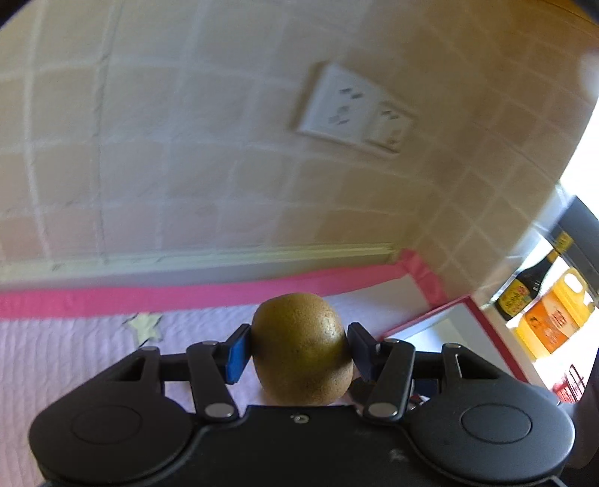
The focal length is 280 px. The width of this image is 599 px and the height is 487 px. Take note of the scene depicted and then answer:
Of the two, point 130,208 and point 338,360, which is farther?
point 130,208

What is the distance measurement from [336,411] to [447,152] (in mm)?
488

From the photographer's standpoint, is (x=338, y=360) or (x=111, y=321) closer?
(x=338, y=360)

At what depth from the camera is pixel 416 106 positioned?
1.027ft

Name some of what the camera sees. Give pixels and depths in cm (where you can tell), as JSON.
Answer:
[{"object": "brown kiwi", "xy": [301, 348], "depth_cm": 11.8}, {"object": "pink quilted mat", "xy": [75, 356], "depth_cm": 20.5}, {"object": "yellow oil jug", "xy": [554, 318]}, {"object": "dark sauce bottle", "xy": [532, 281], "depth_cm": 48.9}, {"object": "red-rimmed box", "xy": [450, 315]}]

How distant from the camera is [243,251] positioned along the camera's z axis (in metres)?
0.386

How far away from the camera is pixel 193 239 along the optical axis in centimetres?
33.1

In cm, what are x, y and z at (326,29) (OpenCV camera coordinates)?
(2.3, -23.1, 20.0)

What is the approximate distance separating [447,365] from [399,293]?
40.7 cm

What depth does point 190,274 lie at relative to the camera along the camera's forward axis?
341 millimetres

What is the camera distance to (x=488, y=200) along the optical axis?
0.377 m

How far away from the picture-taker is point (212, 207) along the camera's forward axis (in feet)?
1.017

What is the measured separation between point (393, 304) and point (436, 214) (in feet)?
0.622

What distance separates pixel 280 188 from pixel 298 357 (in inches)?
10.11

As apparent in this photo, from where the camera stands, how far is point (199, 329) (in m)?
0.297

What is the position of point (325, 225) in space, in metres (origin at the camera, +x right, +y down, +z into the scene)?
(0.036, -0.060, 0.424)

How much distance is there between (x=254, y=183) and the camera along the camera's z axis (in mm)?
311
